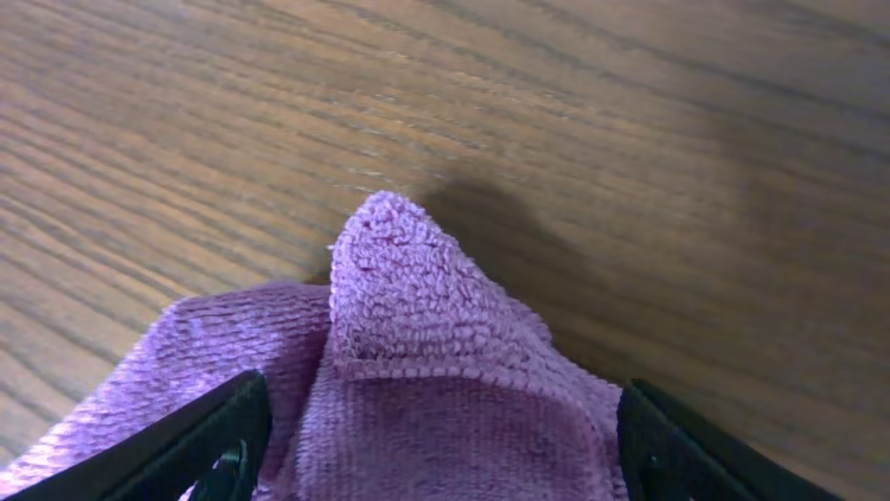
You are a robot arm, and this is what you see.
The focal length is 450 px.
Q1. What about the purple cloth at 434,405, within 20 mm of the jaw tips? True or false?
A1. True

